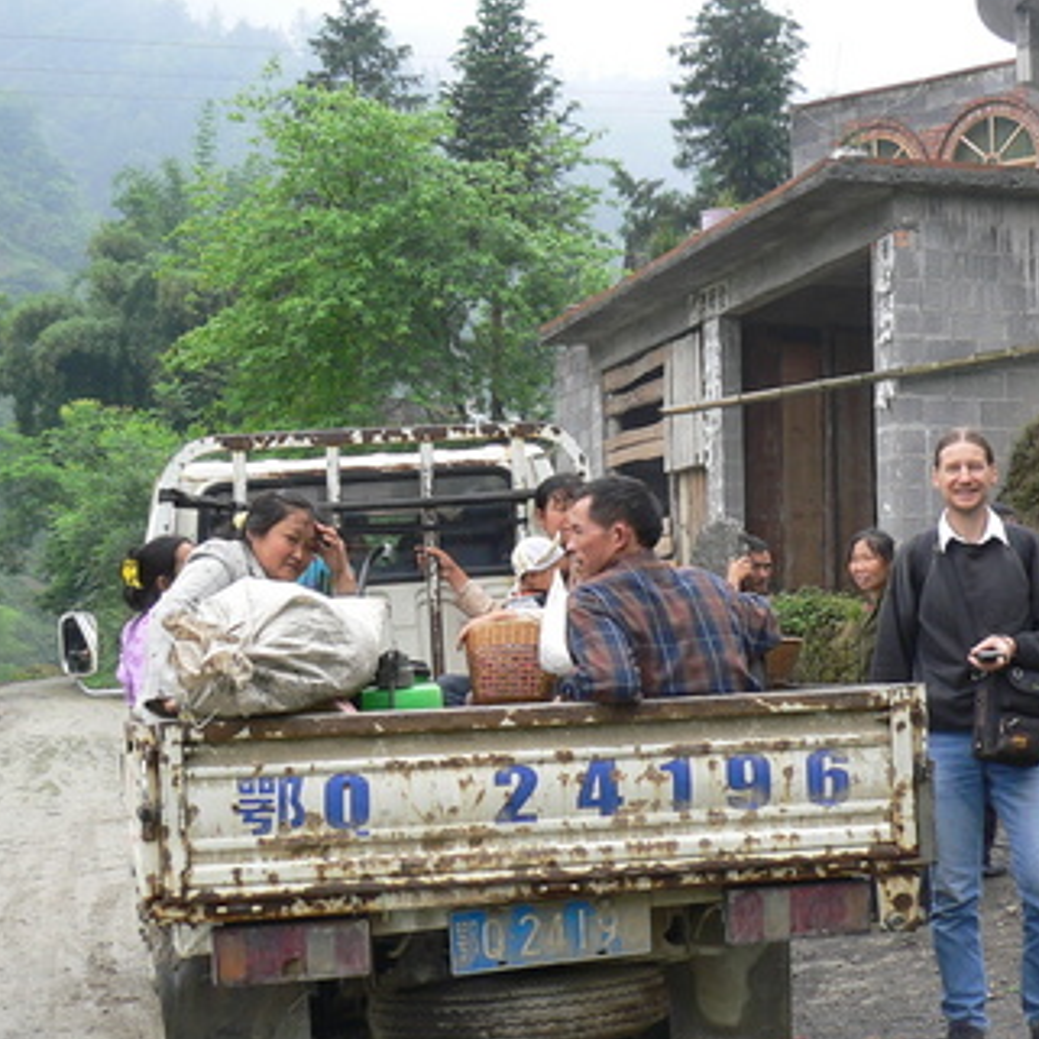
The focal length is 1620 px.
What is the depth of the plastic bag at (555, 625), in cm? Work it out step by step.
Edges: (554, 572), (560, 678)
Real size: about 27.8 cm
Size in pixels = sqrt((560 - 554)^2 + (678 - 572)^2) = 106 px
Depth = focal length * real size / size in pixels = 1620 * 27.8 / 106 = 424.9 cm
